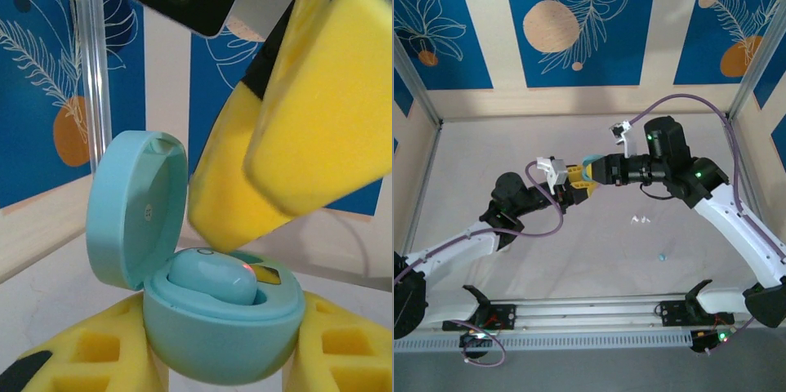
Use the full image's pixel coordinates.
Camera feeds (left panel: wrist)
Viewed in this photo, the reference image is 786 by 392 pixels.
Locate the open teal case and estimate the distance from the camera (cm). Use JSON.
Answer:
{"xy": [220, 338], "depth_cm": 6.4}

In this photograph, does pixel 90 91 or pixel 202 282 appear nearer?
pixel 202 282

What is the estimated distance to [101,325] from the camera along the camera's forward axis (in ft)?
0.25

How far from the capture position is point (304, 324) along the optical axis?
7.2 centimetres

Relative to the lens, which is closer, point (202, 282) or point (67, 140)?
point (202, 282)

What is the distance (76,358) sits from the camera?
0.222 ft

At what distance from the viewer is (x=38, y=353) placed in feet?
0.22

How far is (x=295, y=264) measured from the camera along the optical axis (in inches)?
28.73

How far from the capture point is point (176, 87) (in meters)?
0.71

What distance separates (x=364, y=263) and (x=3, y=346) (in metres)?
0.67

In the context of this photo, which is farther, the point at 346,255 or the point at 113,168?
the point at 346,255

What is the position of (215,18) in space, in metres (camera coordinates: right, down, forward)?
(0.008, -0.069, 0.124)

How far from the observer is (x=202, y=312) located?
65 millimetres

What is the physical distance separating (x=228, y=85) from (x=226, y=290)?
2.122ft

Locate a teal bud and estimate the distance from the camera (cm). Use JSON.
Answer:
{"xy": [210, 277], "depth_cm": 7.4}

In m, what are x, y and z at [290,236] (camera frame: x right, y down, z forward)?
(0.214, 0.092, 0.713)

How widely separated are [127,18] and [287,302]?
30.47 inches

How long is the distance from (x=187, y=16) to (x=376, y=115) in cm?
10.0

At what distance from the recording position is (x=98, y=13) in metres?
0.72
